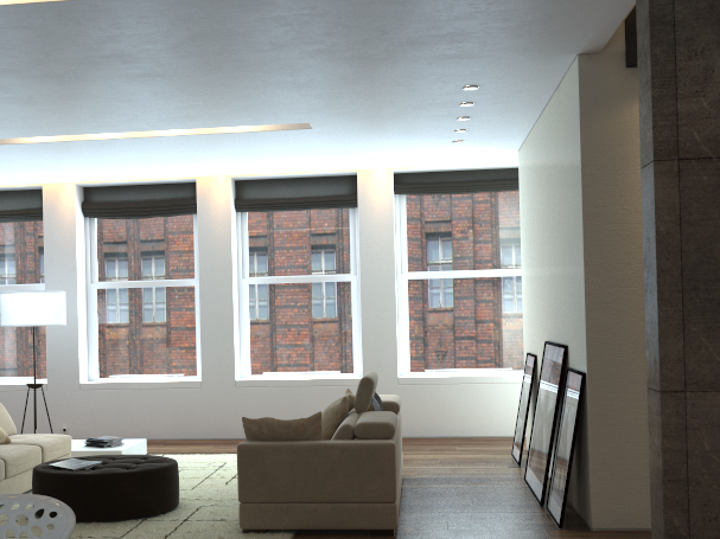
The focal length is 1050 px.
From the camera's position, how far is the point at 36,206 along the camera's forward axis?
40.6 feet

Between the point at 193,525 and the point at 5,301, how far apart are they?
499cm

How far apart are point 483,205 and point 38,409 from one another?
223 inches

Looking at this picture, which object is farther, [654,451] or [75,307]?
[75,307]

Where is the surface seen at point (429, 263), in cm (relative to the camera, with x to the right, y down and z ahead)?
(79, -6, 1218)

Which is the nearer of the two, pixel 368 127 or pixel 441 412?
pixel 368 127

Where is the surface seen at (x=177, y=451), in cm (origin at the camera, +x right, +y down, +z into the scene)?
(-191, 191, 1083)

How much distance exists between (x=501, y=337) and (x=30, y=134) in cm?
581

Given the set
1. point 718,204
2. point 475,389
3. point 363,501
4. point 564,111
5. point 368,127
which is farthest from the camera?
point 475,389

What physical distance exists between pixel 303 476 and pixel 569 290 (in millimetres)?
2289

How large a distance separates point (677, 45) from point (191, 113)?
435 cm

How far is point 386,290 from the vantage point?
38.8 ft

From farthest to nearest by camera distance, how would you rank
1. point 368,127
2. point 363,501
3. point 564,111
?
1. point 368,127
2. point 564,111
3. point 363,501

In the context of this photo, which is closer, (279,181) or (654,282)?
(654,282)

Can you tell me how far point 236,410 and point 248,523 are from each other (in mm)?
5324

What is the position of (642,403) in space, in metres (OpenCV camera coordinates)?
(1.75, 0.84, 6.71)

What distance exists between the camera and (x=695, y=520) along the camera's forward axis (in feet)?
15.3

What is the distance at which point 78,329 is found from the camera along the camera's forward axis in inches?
473

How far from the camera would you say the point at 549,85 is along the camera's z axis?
774cm

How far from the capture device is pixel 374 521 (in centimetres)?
654

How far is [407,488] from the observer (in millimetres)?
8351

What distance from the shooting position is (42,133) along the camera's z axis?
8.74m

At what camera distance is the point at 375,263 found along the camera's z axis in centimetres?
1184
